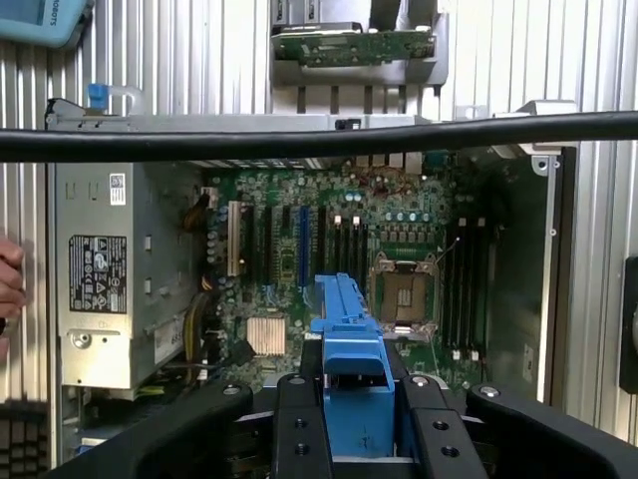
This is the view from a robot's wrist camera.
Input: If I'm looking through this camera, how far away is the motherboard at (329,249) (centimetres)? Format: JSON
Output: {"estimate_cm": 45.4}
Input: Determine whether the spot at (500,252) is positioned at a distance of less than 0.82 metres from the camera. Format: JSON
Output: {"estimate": true}
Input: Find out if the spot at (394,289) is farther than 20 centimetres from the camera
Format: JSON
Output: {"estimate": true}
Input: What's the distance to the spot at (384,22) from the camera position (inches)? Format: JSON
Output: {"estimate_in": 17.2}
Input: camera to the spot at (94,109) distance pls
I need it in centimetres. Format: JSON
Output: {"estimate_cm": 31.8}
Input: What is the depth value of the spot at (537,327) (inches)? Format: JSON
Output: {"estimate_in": 12.0}
